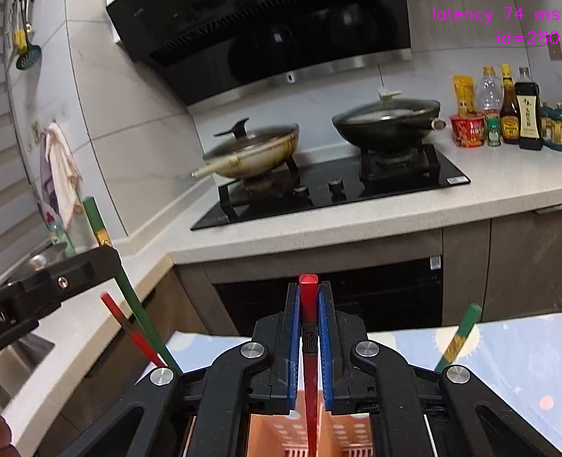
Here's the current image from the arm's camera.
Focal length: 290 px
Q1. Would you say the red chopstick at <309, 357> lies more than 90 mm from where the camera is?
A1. yes

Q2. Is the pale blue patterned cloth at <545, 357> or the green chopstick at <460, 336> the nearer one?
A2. The green chopstick is nearer.

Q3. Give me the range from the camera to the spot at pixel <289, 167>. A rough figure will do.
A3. It's about 999 mm away.

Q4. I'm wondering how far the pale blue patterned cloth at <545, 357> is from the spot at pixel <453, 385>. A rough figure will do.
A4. Estimated: 349 mm.

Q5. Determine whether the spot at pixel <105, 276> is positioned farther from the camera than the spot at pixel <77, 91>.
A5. no

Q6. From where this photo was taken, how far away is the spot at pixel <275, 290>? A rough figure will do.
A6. Its depth is about 736 mm.

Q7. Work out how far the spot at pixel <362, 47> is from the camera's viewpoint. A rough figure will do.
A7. Close to 830 mm.

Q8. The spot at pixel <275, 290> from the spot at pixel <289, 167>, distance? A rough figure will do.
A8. roughly 454 mm

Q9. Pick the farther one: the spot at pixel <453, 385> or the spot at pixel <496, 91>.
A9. That's the spot at pixel <496, 91>.

